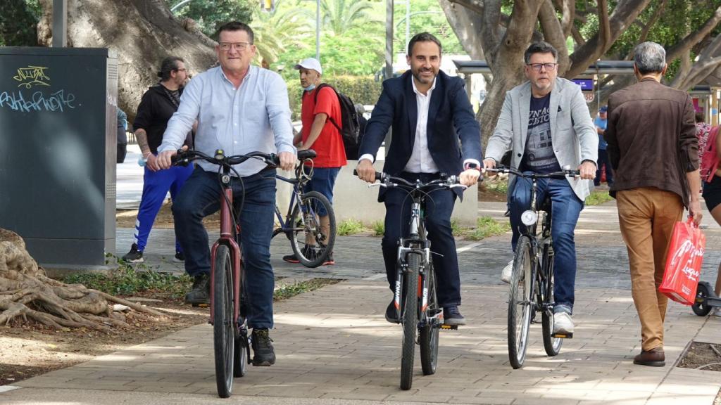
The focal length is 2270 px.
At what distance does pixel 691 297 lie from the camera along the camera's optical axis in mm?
12647

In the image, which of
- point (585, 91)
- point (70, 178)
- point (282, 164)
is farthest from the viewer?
point (585, 91)

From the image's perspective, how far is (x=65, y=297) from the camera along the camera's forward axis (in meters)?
15.1

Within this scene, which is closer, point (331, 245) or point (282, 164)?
point (282, 164)

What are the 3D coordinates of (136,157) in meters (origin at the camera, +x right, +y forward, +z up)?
(-7.20, 73.21, 1.46)

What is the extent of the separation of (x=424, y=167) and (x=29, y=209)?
274 inches

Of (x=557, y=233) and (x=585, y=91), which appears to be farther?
(x=585, y=91)

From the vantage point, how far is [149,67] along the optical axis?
27.2 meters

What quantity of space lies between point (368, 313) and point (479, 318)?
84 cm

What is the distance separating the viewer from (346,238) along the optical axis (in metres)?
27.1

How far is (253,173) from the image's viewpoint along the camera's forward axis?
11737mm

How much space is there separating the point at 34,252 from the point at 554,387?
318 inches

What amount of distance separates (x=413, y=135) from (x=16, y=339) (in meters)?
2.87

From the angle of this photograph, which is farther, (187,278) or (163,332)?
(187,278)

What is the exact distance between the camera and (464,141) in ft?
39.4

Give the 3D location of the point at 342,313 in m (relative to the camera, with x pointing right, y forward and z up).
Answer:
(-0.13, 16.10, -0.79)

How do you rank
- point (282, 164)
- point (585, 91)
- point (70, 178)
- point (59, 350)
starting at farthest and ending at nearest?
point (585, 91)
point (70, 178)
point (59, 350)
point (282, 164)

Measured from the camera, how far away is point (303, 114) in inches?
858

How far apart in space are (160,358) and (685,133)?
3.19 meters

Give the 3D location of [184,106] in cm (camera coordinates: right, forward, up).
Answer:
(-92, 1186, 50)

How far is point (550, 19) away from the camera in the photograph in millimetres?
41226

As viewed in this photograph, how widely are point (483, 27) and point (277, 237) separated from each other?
18987mm

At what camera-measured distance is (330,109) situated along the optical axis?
21.6 metres
